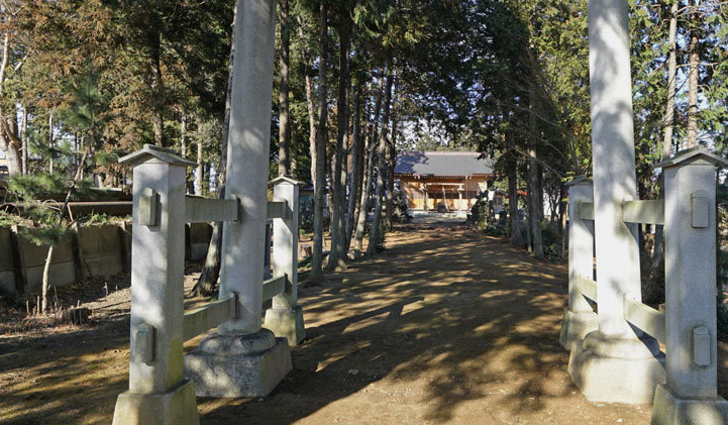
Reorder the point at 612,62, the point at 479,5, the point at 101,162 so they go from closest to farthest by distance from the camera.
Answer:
the point at 612,62 → the point at 101,162 → the point at 479,5

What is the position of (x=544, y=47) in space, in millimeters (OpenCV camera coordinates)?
(4210, -3828, 12288)

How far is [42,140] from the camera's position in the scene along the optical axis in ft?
25.9

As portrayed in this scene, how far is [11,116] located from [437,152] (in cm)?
3013

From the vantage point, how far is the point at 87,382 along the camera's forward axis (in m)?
5.05

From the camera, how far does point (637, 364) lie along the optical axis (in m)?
4.29

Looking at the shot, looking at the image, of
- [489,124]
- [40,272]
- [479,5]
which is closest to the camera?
[40,272]

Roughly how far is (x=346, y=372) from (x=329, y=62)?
11.7 metres

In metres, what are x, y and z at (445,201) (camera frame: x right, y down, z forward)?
(6.42, -0.95, 42.33)

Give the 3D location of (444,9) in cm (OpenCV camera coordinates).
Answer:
(201, -501, 1316)

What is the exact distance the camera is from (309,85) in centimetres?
1520

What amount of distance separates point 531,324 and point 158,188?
4919mm

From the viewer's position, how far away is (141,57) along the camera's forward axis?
13117mm

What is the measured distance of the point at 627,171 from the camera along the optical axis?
14.6 feet

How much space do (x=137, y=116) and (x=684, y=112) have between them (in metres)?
14.7

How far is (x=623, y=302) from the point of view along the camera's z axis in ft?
14.4

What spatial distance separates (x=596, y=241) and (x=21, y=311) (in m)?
8.12

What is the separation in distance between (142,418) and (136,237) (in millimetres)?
1029

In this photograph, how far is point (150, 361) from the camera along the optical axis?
342 centimetres

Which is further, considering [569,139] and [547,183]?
[547,183]

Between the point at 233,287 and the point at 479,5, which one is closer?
the point at 233,287

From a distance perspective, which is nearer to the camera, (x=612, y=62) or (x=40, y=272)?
(x=612, y=62)

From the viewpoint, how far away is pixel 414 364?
5.32m
